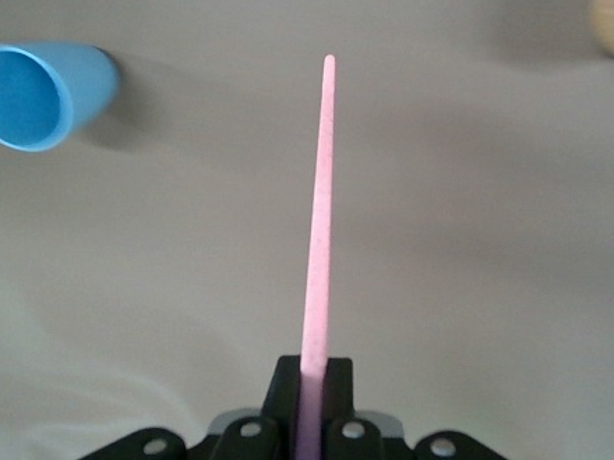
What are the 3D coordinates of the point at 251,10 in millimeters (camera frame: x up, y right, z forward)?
(188, -47, 454)

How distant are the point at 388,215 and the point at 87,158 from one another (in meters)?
0.300

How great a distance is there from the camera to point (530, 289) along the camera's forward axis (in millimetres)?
537

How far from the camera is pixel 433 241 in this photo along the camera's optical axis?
1.736 ft

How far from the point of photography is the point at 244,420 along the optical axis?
0.124 m

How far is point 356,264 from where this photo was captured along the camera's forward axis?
553mm

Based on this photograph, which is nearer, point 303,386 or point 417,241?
point 303,386

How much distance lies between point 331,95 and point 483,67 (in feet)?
0.718

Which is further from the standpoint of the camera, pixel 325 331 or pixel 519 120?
pixel 519 120

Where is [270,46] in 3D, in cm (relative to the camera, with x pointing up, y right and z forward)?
(16.0, -3.2, 46.6)

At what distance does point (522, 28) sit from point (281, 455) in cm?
41.6

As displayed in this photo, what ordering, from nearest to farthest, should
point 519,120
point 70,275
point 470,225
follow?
point 519,120 → point 470,225 → point 70,275

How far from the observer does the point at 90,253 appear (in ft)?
1.949

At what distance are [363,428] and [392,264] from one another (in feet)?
1.423

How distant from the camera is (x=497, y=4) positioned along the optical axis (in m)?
0.421

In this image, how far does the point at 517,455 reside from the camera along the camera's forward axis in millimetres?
642

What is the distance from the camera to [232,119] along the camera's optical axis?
502mm

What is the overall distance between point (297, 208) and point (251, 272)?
9.2 cm

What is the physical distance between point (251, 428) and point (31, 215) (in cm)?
53.9

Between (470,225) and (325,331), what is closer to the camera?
(325,331)

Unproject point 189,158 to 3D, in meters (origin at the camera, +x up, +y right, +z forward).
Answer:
(0.070, -0.112, 0.526)

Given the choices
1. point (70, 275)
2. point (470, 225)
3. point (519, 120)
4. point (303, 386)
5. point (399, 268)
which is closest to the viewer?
point (303, 386)

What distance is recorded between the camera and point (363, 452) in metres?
0.112
